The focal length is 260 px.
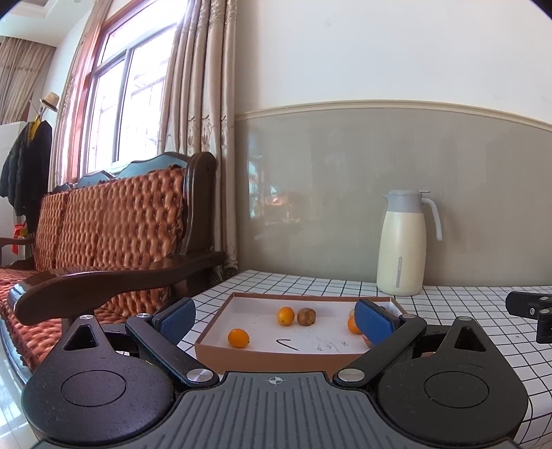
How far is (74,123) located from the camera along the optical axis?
1.407 meters

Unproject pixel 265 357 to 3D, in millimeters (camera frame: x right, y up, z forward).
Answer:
(-13, -152, 306)

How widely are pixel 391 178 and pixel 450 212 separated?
0.217 meters

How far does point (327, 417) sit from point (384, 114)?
2.803 feet

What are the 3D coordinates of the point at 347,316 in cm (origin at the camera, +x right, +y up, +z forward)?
(14.8, -16.0, 50.2)

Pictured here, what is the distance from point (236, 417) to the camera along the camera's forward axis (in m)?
0.046

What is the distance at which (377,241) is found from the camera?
759 mm

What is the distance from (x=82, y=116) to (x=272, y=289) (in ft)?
6.870

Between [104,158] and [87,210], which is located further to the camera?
[104,158]

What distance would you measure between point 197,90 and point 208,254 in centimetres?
63.0

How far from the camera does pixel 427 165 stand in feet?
2.203

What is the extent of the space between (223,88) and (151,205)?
1.646 ft

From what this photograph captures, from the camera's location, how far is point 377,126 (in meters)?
0.716

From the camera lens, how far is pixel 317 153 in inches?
31.55

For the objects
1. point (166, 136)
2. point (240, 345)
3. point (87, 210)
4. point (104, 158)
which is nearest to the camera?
point (240, 345)

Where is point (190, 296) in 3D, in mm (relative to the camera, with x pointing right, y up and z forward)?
(-258, -176, 743)

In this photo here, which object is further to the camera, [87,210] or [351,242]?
[87,210]

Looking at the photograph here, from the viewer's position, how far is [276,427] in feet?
0.143

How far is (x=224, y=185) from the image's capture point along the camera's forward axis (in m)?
0.877

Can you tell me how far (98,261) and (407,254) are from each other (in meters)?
1.121

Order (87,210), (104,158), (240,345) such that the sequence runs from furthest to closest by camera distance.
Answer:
(104,158) > (87,210) > (240,345)

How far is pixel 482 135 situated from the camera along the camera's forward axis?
578mm

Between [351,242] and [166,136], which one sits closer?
[351,242]
